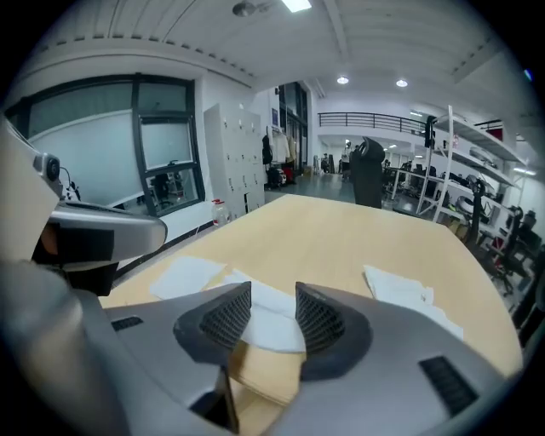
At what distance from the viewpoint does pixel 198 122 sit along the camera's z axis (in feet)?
4.99

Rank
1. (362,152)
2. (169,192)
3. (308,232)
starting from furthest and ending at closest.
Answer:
(169,192), (362,152), (308,232)

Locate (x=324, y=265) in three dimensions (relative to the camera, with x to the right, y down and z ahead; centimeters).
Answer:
(12.1, 10.3, 27.9)

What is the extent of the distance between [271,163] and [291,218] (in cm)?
276.1

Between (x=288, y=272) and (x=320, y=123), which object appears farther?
(x=320, y=123)

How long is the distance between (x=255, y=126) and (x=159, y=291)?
7.695ft

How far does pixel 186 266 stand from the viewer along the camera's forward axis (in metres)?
0.27

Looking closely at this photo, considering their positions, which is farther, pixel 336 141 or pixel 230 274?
pixel 336 141

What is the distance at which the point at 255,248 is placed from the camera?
0.34 meters

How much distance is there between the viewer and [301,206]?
0.63 meters

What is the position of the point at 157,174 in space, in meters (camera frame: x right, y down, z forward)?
(-1.609, -0.651, 1.423)

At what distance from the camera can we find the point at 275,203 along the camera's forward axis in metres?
0.67

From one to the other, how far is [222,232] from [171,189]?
2025 mm

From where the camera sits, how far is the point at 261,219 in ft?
1.65

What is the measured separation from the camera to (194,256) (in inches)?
12.03

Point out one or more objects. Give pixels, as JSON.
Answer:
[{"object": "tissue", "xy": [270, 329]}]

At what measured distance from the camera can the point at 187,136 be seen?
5.395 ft

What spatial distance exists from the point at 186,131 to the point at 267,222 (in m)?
2.26
